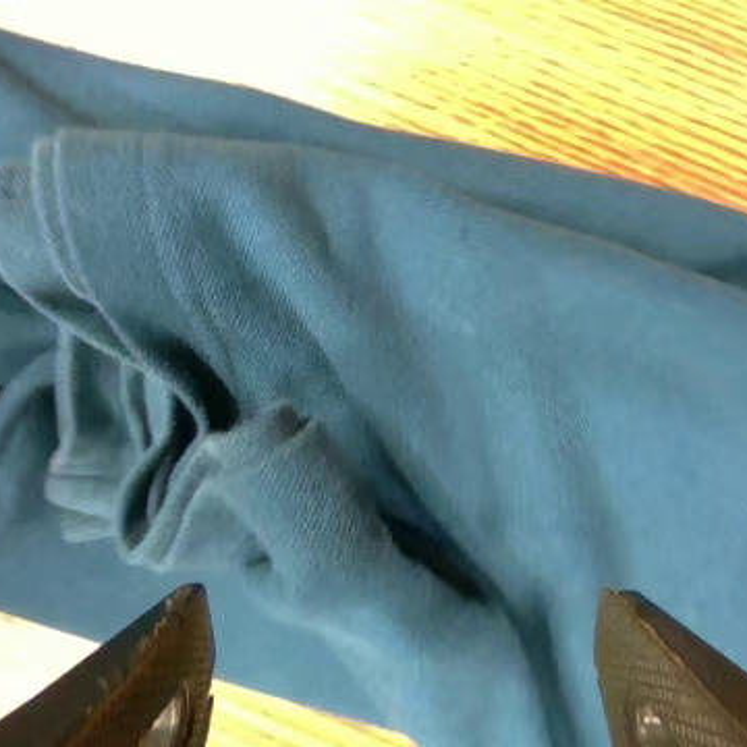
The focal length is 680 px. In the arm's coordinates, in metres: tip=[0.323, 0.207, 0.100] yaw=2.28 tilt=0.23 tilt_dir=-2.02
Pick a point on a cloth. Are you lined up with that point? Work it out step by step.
Cloth: at (413, 384)
Where the gripper would land: (449, 444)
Offset right in the image: about -0.008 m
Offset up in the image: about 0.016 m
Image right, in the arm's axes = (cos(yaw), sin(yaw)) = (cos(2.28), sin(2.28)) = (-0.651, 0.759)
Image up, in the arm's axes = (-sin(yaw), cos(yaw)) = (-0.759, -0.651)
Move = offset right * image right + offset up * image up = -0.008 * (-0.651, 0.759) + 0.016 * (-0.759, -0.651) = (-0.007, -0.016) m
Target = tip + move = (0.323, 0.207) + (-0.007, -0.016) = (0.316, 0.191) m
Length of the move = sqrt((-0.007)^2 + (-0.016)^2) = 0.017 m
Lined up (within 0.02 m)? 0.017 < 0.02, so yes
